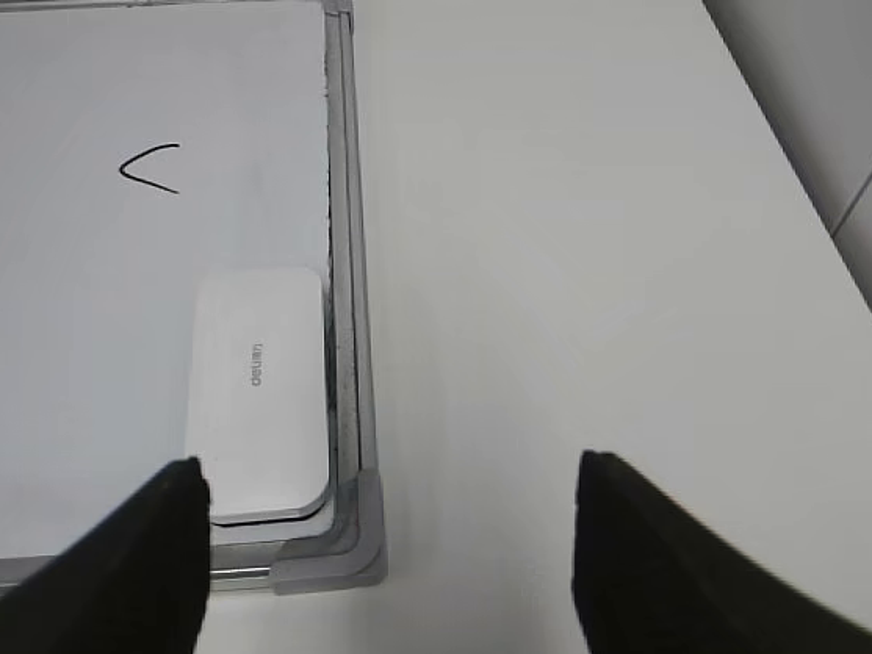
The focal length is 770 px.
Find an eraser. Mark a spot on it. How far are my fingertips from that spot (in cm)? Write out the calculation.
Where the fingertips would meet: pixel (389, 508), depth ≈ 12.1 cm
Eraser: pixel (260, 391), depth ≈ 34.8 cm
Ahead = object depth - fingertip depth = 34.8 - 12.1 = 22.7 cm
Right of the fingertips ≈ -6.0 cm
Down from the fingertips ≈ -0.5 cm
Distance = √(ahead² + right² + down²) = √(22.7² + (-6.0)² + (-0.5)²) = 23.5 cm
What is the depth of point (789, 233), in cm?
44.7
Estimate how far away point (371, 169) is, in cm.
47.7
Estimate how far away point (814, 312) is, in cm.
41.5
